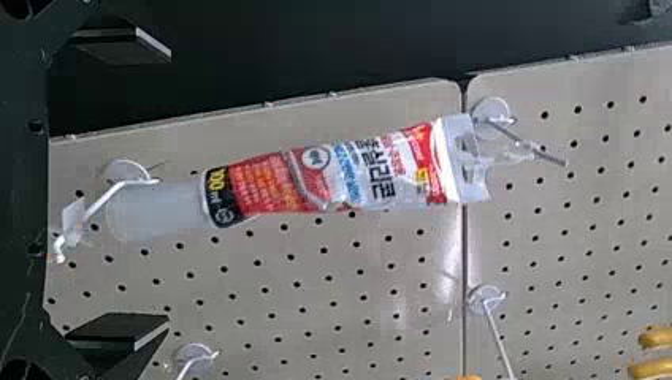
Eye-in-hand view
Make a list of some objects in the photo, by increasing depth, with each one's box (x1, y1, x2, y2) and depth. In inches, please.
white pegboard hook: [51, 160, 158, 264]; 10.0 in
white pegboard hook: [471, 97, 567, 168]; 10.7 in
white pegboard hook: [174, 344, 219, 380]; 12.5 in
beige pegboard panel: [46, 81, 463, 380]; 12.6 in
beige pegboard panel: [466, 48, 672, 380]; 13.2 in
white pegboard hook: [468, 285, 517, 380]; 13.3 in

